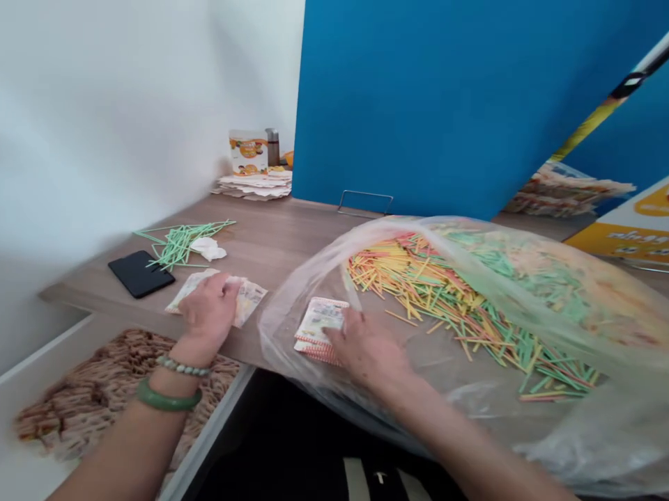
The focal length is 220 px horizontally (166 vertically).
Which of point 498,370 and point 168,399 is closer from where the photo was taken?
point 168,399

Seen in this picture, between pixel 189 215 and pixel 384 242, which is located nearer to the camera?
pixel 384 242

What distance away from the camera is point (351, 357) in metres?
0.26

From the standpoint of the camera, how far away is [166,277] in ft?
1.33

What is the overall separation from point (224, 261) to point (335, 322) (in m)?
0.30

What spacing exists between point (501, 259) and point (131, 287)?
730mm

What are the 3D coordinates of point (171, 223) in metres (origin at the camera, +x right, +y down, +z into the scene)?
(-0.475, -0.104, 0.568)

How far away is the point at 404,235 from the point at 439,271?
12.5cm

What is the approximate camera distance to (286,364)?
31.0 cm

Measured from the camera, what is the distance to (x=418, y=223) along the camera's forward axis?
19.55 inches

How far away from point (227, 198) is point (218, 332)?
24.94 inches

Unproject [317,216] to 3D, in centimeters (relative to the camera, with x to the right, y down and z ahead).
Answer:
(-5.6, -14.2, 67.3)

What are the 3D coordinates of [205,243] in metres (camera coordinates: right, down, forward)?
(-0.312, -0.024, 0.484)

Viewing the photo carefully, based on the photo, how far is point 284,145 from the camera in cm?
98.1

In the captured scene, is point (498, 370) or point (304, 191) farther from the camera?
point (304, 191)

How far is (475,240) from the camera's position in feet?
1.69

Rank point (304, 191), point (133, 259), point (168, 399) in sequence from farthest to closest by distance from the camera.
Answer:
point (304, 191) > point (133, 259) > point (168, 399)

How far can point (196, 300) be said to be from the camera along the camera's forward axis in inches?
11.27

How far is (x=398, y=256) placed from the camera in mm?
508

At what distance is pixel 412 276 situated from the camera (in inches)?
18.45

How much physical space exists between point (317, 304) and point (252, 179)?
25.42 inches

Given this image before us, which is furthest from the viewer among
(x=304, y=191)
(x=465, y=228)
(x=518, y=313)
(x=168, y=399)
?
(x=304, y=191)

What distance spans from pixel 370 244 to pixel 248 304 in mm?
296
